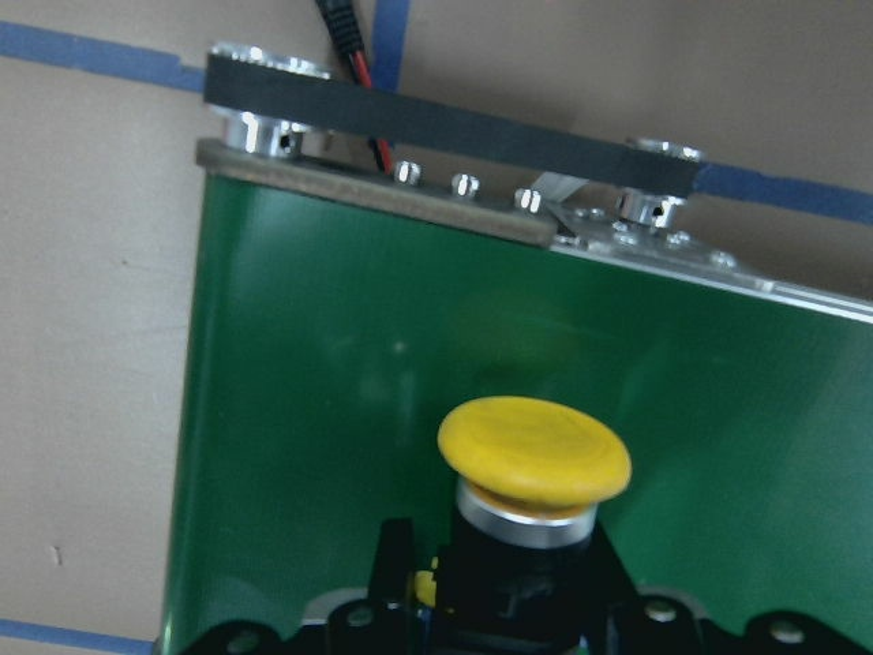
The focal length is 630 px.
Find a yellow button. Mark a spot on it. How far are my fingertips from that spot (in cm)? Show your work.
Where the fingertips would meet: pixel (489, 557), depth ≈ 16.0 cm
Yellow button: pixel (540, 457), depth ≈ 12.6 cm
Forward = object depth − fingertip depth = 12.6 − 16.0 = -3.4 cm
Right of the fingertips ≈ 0.8 cm
Down from the fingertips ≈ -3.2 cm
Straight-line distance = √(forward² + right² + down²) = √((-3.4)² + 0.8² + (-3.2)²) = 4.7 cm
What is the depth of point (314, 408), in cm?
15.5
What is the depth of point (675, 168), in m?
0.16
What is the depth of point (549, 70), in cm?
19.5
